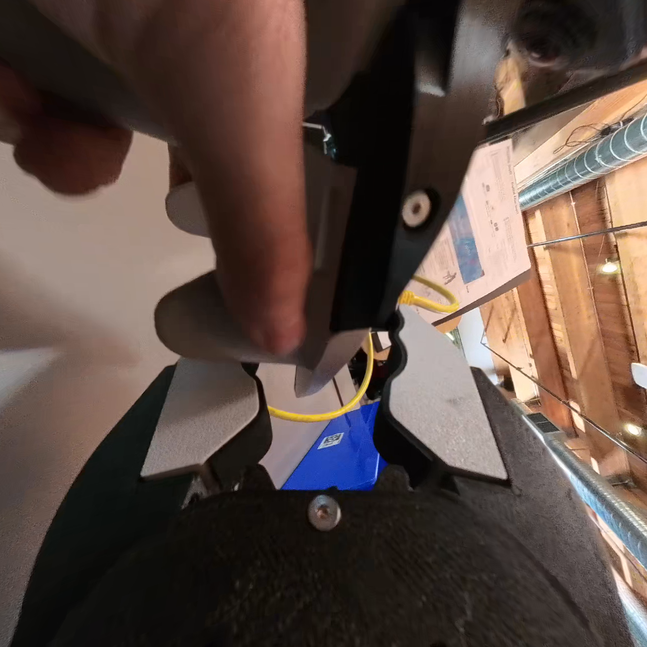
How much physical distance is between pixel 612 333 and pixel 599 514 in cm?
227.6

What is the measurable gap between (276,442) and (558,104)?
3.480 ft

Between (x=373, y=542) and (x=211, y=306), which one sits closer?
(x=373, y=542)

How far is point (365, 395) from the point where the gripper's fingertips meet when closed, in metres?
2.106

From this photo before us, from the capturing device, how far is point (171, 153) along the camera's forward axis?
10.5 centimetres

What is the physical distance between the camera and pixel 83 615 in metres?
0.039

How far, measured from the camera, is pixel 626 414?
3705 mm

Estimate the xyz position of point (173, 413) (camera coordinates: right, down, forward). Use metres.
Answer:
(-0.040, 0.024, 0.073)

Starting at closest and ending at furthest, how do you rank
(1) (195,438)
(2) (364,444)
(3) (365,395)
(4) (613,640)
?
(4) (613,640) → (1) (195,438) → (2) (364,444) → (3) (365,395)

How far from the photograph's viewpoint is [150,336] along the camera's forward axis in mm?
179

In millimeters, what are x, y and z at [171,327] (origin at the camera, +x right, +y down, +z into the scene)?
(-38, 1, 68)

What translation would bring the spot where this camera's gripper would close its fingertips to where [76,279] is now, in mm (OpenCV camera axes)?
(-133, -16, 1)

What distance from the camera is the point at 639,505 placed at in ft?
12.100

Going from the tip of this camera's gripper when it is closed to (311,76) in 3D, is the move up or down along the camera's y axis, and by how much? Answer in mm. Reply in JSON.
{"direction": "up", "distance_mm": 35}

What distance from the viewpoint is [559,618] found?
39 millimetres

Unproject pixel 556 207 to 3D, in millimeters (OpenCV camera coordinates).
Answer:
(3096, -1549, 3611)

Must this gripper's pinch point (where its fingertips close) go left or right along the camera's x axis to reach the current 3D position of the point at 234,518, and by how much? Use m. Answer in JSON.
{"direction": "left", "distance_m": 0.016}

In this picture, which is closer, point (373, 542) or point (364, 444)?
point (373, 542)

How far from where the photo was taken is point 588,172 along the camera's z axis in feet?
7.323

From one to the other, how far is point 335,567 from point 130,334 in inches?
6.86

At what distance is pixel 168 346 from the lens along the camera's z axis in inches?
2.75

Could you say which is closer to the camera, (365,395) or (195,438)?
(195,438)

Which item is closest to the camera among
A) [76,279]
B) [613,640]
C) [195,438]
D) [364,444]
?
[613,640]

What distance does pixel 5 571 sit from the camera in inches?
3.80

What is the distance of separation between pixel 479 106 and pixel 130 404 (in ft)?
0.630

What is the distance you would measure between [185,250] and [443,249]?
0.468 m

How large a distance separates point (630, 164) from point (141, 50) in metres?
3.909
